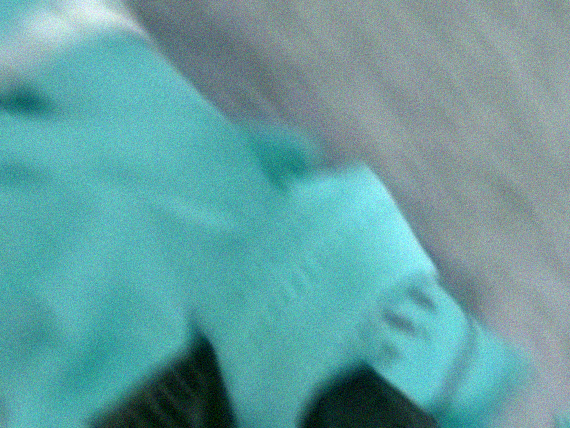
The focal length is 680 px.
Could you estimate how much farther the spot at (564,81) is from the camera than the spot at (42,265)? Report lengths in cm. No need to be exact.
4 cm
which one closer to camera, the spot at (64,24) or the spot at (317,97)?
the spot at (64,24)
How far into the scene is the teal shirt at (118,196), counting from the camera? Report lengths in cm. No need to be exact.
18 cm
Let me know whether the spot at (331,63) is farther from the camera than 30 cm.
no
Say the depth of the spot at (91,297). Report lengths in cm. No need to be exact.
18 cm
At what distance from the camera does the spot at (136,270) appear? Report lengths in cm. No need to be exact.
18 cm
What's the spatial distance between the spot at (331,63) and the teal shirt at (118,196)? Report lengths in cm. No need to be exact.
9 cm
